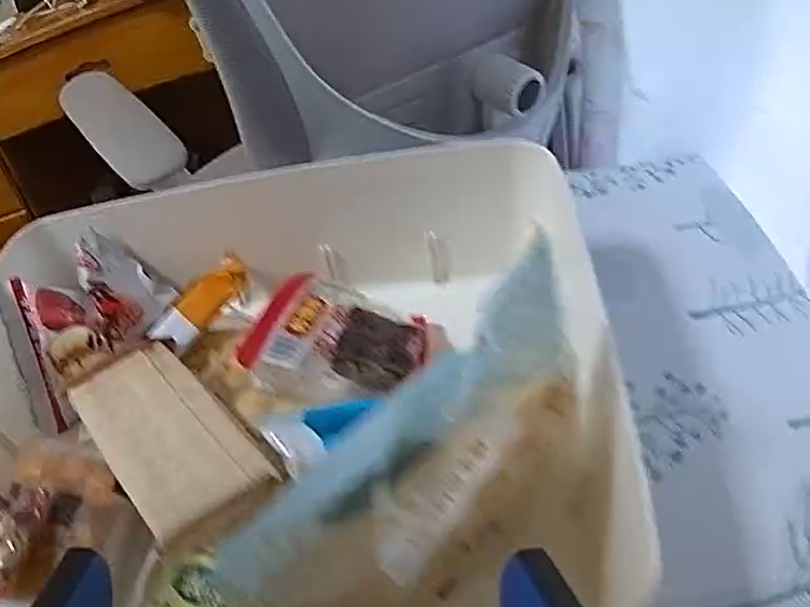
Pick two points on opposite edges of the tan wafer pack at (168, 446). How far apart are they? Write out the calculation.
Actual span ≈ 5.5 cm
Edges: (121, 485), (222, 403)
Apparent span = √((222 - 121)² + (485 - 403)²) = 130 px
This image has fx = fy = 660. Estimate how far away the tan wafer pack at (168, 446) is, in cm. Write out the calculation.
Depth = focal length × actual span / apparent span = 660 × 5.5 / 130 = 27.9 cm
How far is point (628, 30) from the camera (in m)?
0.378
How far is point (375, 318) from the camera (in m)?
0.331
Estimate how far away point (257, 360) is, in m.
0.306
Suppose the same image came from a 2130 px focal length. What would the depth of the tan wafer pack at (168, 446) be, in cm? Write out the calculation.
Depth = focal length × actual span / apparent span = 2130 × 5.5 / 130 = 90.1 cm
